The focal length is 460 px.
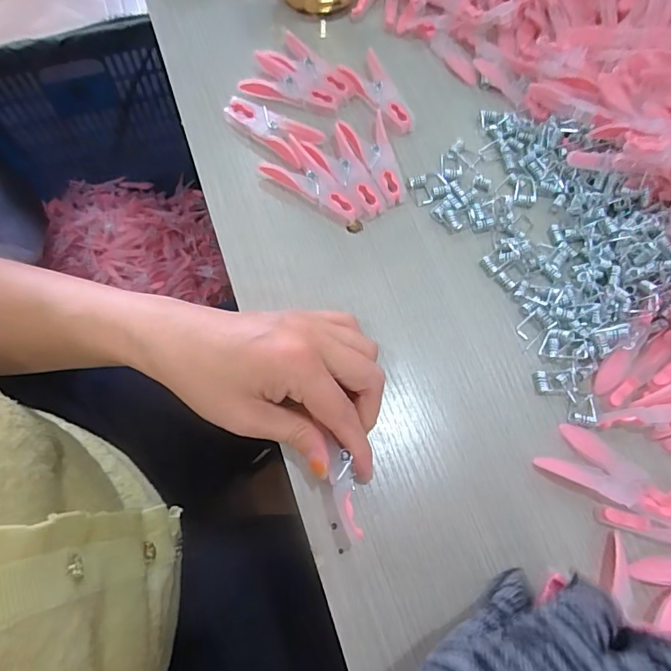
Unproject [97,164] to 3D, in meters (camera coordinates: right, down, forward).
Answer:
(-0.573, -0.411, 1.100)

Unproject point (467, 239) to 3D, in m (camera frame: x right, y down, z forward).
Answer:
(0.095, -0.069, 0.328)

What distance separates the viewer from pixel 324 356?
0.24 m

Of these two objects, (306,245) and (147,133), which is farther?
(147,133)

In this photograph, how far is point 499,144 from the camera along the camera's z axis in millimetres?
354

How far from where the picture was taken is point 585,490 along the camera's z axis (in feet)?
0.87

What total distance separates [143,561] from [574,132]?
17.12 inches

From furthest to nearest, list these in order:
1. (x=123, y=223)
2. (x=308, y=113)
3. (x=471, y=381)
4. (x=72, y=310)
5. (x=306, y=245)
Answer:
(x=123, y=223), (x=308, y=113), (x=306, y=245), (x=471, y=381), (x=72, y=310)

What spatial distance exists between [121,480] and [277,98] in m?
0.32

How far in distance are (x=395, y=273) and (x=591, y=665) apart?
22.9 cm

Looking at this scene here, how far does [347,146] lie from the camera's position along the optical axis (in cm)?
34.4

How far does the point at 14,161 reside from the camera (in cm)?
102.5

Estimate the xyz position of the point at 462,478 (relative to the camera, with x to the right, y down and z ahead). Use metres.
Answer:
(0.075, 0.085, 0.271)

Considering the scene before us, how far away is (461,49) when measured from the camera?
38.6 cm

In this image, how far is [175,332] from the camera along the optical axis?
245 millimetres

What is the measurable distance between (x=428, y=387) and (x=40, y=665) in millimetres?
232

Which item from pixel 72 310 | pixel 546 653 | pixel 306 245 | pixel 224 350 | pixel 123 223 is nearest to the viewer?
pixel 546 653

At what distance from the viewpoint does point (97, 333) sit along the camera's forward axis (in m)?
0.25

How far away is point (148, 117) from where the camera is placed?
1.03m

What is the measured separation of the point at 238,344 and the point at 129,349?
0.207 ft

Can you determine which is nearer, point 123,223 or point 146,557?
point 146,557

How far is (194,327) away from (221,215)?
0.12m
